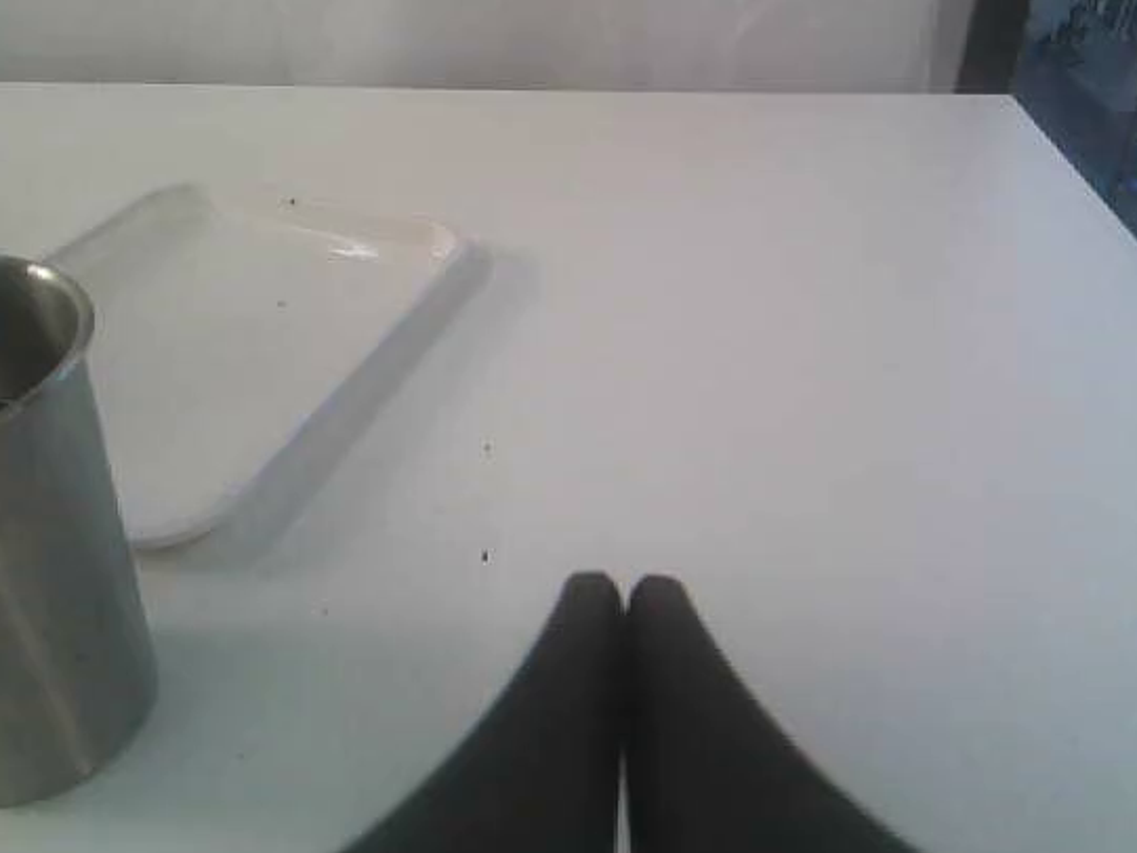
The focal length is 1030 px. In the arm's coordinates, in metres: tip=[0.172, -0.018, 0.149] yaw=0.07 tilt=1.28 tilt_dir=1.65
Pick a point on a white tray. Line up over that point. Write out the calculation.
White tray: pixel (242, 301)
Where the gripper would land: below the image
Gap right in the image ≈ -0.173 m
Gap up in the image ≈ 0.347 m
Image right, in the arm's axes = (cos(yaw), sin(yaw)) = (cos(0.07), sin(0.07)) = (0.998, 0.070)
Image up, in the arm's axes = (-sin(yaw), cos(yaw)) = (-0.070, 0.998)
Move = gap right * image right + gap up * image up = -0.173 * (0.998, 0.070) + 0.347 * (-0.070, 0.998) = (-0.197, 0.334) m
New position = tip + move = (0.172, -0.018) + (-0.197, 0.334) = (-0.025, 0.316) m
Distance to move = sqrt((-0.197)^2 + 0.334^2) = 0.388 m
Lined up already (within 0.02 m)? 0.388 >= 0.02, so no
